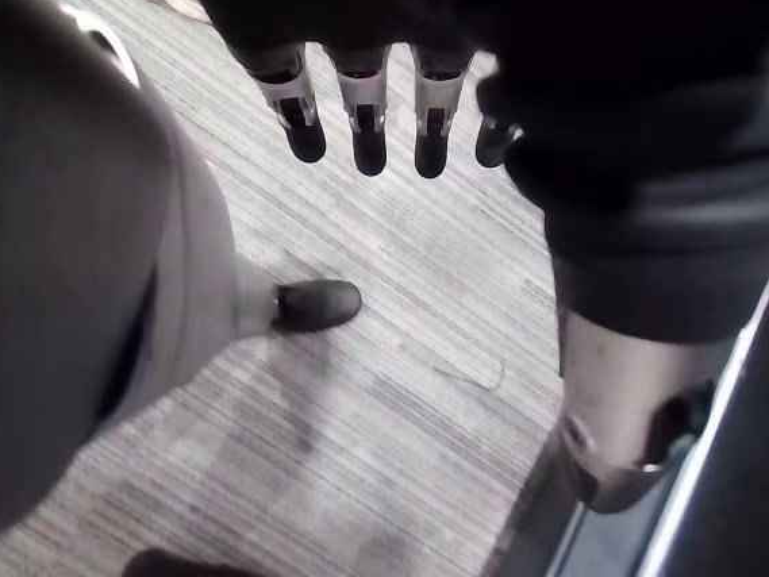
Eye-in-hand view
> Estimate the shoe at (316, 306)'s real width, not how big it looks in the image.
1: 65 mm 2: 37 mm 3: 112 mm
1
> wondering how long the shoe at (316, 306) is
1: 28 mm 2: 108 mm 3: 55 mm
2
> Estimate the camera's range to the shoe at (316, 306).
1: 296 mm 2: 1729 mm 3: 534 mm 4: 961 mm
3
